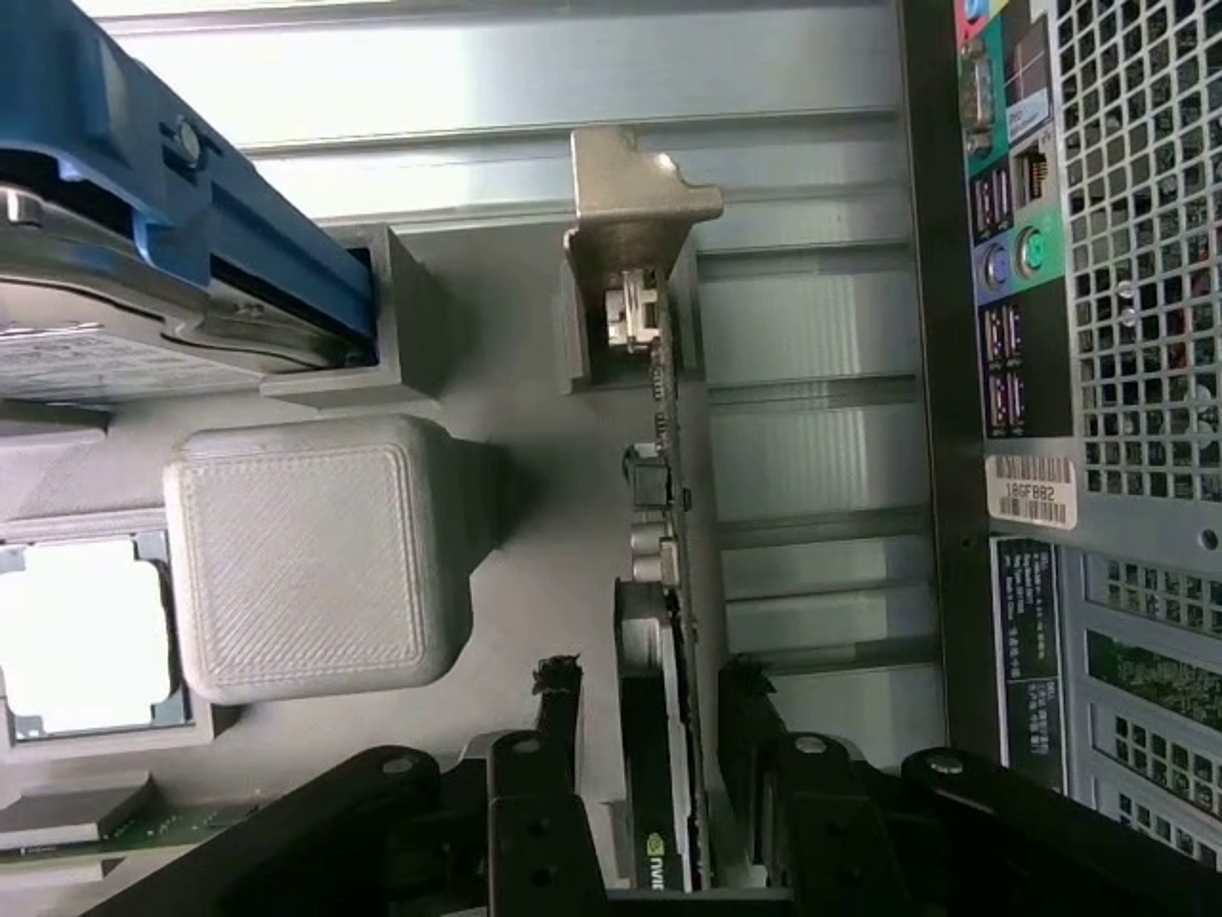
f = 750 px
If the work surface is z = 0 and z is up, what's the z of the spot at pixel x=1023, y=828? 13.5 cm
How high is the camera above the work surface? 21.6 cm
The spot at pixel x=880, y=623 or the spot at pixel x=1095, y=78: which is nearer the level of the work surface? the spot at pixel x=880, y=623
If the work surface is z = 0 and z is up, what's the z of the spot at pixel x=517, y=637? 0.0 cm
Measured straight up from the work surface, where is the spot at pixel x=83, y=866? 2.2 cm
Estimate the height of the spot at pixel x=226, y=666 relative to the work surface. 13.9 cm
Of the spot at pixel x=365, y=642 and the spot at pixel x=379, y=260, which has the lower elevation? the spot at pixel x=379, y=260
